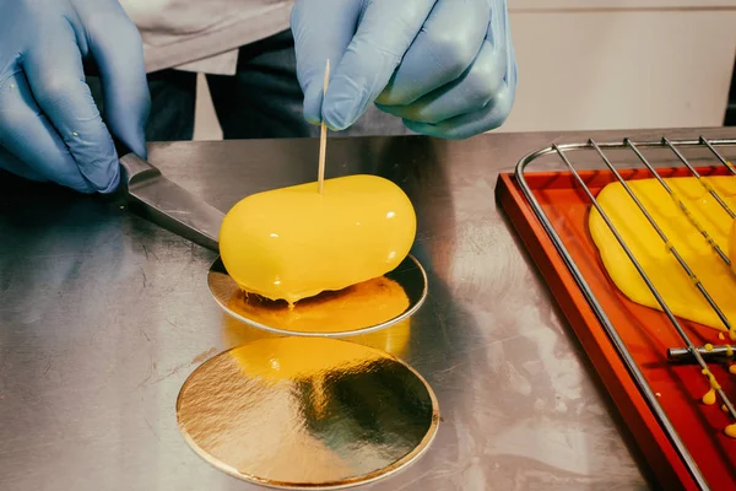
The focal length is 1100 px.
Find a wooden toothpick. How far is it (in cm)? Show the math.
Location: (323, 138)
Endpoints: (320, 193), (328, 60)
Size in the image = √((328 − 320)² + (193 − 60)²) = 133 px
True size ≈ 5.1 cm
Depth = focal length × true size / size in the image = 1100 × 5.1 / 133 = 42.2 cm
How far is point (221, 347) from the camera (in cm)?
40.1
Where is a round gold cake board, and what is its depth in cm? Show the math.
Location: (328, 305)
Endpoints: (222, 307), (426, 297)
Size in the image = √((426 − 222)² + (307 − 297)²) = 204 px
True size ≈ 7.9 cm
Depth = focal length × true size / size in the image = 1100 × 7.9 / 204 = 42.6 cm
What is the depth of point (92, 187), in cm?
48.2
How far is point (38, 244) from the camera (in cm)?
45.1
